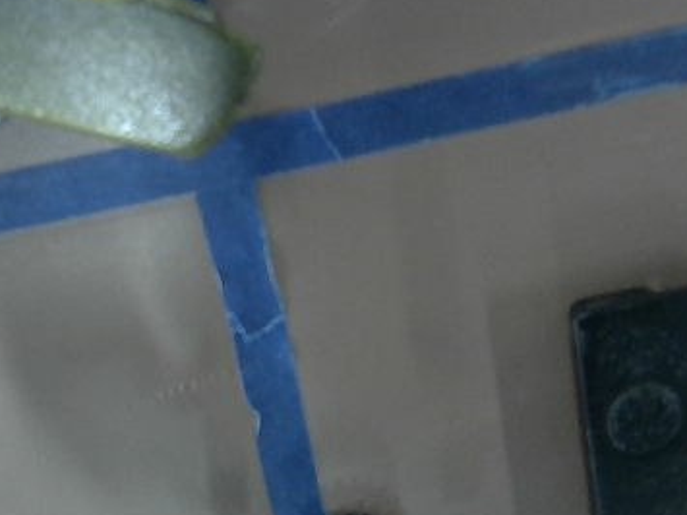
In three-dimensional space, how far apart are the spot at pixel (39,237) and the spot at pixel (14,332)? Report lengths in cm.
2cm
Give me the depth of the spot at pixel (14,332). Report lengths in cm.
15cm
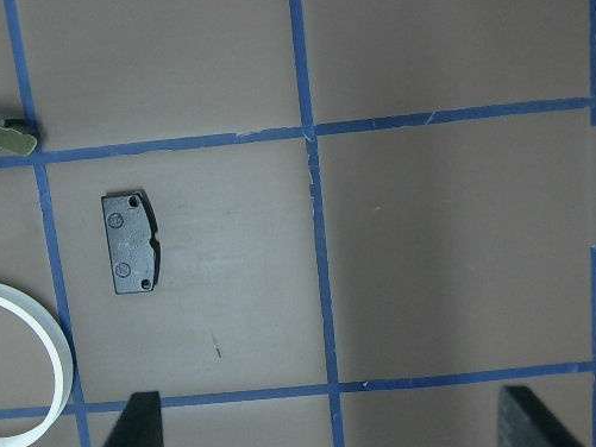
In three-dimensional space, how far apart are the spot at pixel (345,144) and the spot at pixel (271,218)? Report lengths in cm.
9cm
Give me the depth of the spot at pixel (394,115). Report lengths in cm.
47cm
